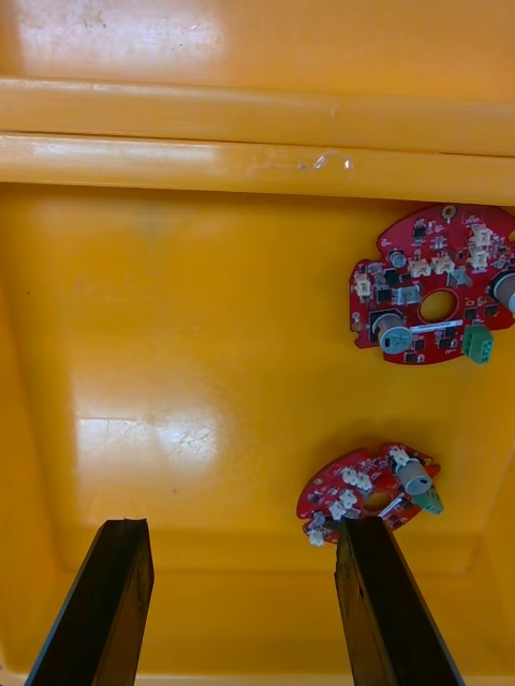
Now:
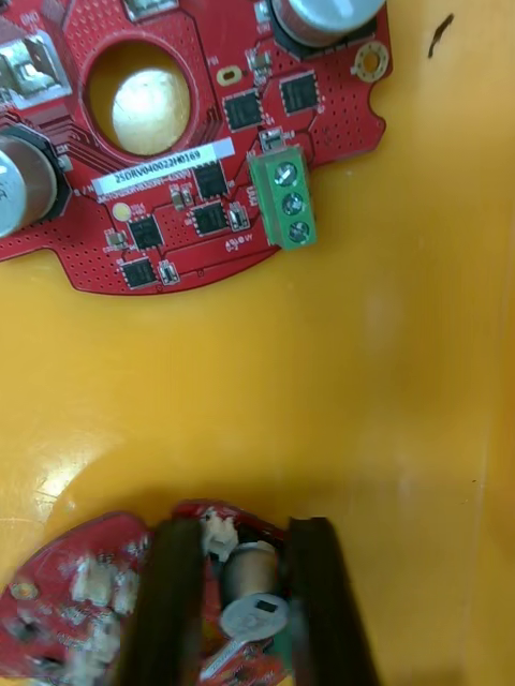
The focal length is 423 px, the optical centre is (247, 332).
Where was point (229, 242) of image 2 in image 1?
[447, 351]
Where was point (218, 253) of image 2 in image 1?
[441, 354]
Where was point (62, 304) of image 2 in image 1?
[373, 363]
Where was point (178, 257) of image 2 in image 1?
[427, 354]
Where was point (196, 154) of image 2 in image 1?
[449, 323]
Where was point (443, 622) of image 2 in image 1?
[479, 510]
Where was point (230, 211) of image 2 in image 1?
[452, 341]
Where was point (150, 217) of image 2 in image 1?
[424, 340]
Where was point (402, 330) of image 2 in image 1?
[497, 387]
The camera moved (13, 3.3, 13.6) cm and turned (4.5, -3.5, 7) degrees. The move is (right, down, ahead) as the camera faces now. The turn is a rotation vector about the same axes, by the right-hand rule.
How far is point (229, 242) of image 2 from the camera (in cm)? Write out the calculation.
In image 1: (447, 351)
Lens distortion: small
Corrected for the turn = (447, 351) rotated by (-4.5, 3.5, -7) degrees = (483, 358)
Shift in x = 483 - 229 = 254 px
Pixels from centre = 483 - 247 = 236 px
Depth = (focal length · move right - pixels from centre · move ahead) / shift = (423 · 13 - 236 · 13.6) / 254 = (5499 - 3209.6) / 254 = 2289.4 / 254 = 9.0 cm
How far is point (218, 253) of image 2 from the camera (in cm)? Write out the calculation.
In image 1: (441, 354)
Lens distortion: small
Corrected for the turn = (441, 354) rotated by (-4.5, 3.5, -7) degrees = (478, 362)
Shift in x = 478 - 218 = 260 px
Pixels from centre = 478 - 247 = 231 px
Depth = (focal length · move right - pixels from centre · move ahead) / shift = (423 · 13 - 231 · 13.6) / 260 = (5499 - 3141.6) / 260 = 2357.4 / 260 = 9.1 cm
